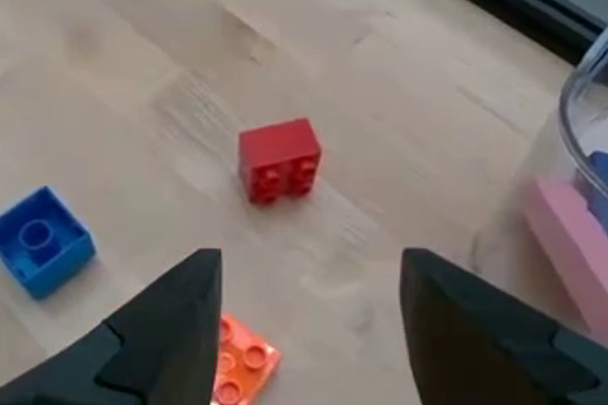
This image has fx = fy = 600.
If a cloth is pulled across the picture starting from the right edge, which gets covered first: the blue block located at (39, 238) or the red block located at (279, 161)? The red block.
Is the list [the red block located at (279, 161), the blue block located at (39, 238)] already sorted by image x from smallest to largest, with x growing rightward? No.
